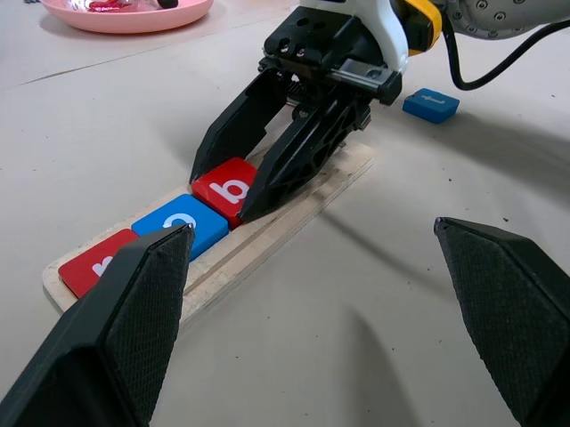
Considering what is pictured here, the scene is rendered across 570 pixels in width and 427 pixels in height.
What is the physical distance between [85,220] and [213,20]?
0.351 metres

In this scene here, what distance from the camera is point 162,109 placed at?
252mm

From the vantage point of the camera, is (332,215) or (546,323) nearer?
(546,323)

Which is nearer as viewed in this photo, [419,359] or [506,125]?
[419,359]

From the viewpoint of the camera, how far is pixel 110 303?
62 millimetres

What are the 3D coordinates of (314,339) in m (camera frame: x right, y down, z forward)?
(0.011, 0.047, 0.130)

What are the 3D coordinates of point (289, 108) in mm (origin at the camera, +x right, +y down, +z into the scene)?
(3, -78, 263)

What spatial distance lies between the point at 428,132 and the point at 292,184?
0.432 feet

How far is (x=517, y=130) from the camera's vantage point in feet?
0.842

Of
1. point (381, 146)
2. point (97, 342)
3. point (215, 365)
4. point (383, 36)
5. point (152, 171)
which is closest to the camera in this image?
point (97, 342)

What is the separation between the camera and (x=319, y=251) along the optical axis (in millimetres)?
162

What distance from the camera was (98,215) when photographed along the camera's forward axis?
0.569 ft

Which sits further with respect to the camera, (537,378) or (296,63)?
(296,63)

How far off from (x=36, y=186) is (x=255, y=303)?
142mm

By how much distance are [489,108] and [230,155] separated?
22.2 cm

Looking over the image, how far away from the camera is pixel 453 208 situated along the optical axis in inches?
7.40

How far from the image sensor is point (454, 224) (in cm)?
9.5

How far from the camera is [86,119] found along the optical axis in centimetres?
24.1

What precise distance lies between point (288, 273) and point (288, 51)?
104 mm

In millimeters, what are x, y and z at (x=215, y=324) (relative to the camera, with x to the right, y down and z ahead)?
(-27, 42, 132)

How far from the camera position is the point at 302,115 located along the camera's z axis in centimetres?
18.8

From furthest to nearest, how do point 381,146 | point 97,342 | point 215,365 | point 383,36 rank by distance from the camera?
1. point 381,146
2. point 383,36
3. point 215,365
4. point 97,342

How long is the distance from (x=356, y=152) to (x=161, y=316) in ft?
0.554
